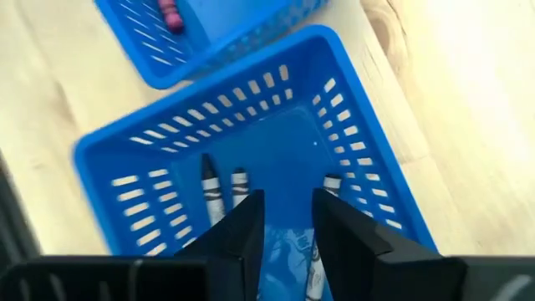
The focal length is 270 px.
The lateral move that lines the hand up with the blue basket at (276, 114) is 5 mm left.
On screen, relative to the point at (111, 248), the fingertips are higher.
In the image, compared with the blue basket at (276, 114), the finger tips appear lower.
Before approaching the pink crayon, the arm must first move 62 mm left and 68 mm up.
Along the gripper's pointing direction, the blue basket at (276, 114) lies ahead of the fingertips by 56 mm.
